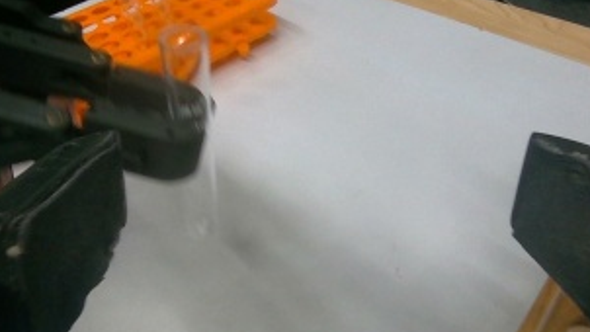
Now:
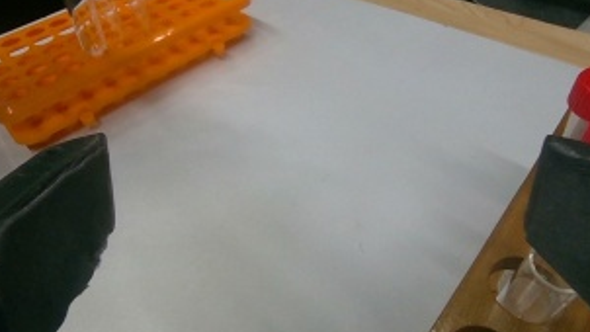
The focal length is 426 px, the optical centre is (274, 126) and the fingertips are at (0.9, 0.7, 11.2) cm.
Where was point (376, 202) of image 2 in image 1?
[412, 222]
